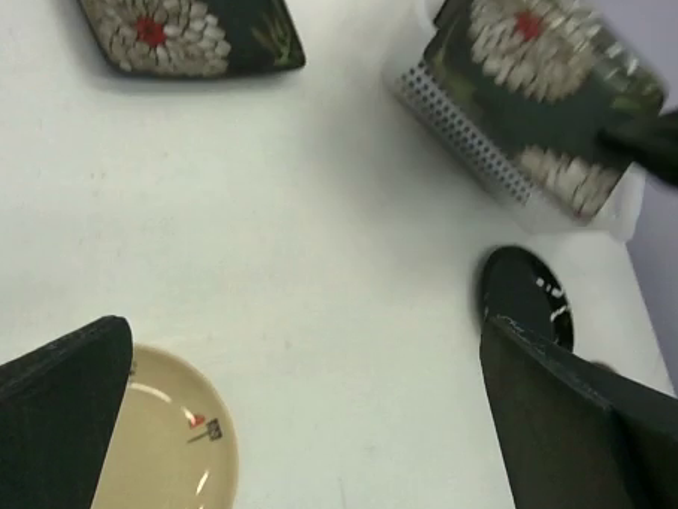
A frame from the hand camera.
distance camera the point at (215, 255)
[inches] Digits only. 17.3
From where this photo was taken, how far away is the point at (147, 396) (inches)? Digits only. 14.6
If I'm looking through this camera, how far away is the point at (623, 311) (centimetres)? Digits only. 77.0
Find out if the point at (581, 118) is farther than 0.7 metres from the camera No
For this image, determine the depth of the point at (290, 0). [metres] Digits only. 0.571
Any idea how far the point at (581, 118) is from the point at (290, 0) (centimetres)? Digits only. 29.8
